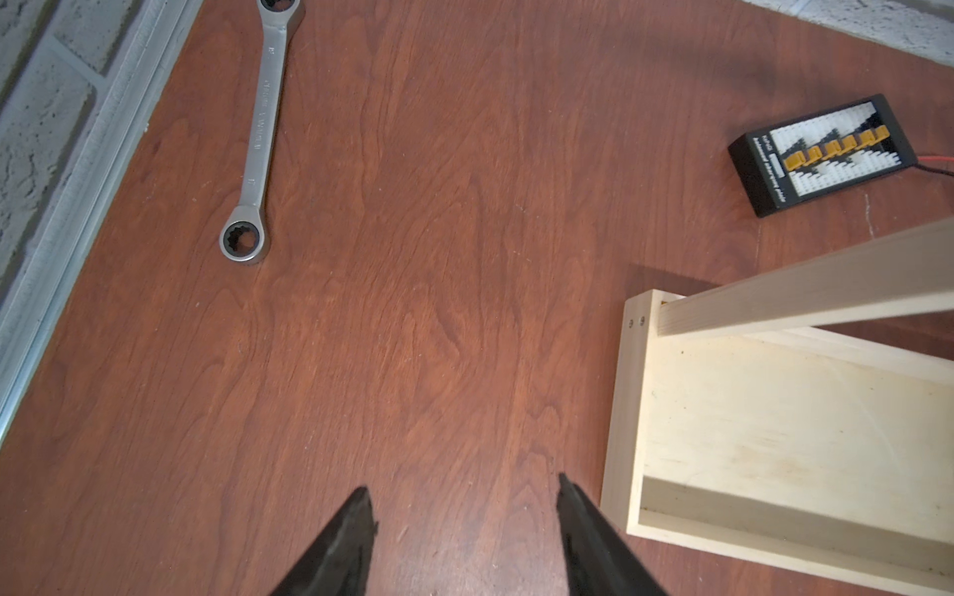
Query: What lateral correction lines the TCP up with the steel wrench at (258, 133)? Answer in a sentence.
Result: Seen from the wrist camera, the steel wrench at (258, 133) is offset from the fingertips by 6.7 inches to the left.
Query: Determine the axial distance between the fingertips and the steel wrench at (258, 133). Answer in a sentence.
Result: Ignoring sideways offset, the steel wrench at (258, 133) is ahead of the fingertips along the approach axis by 9.4 inches.
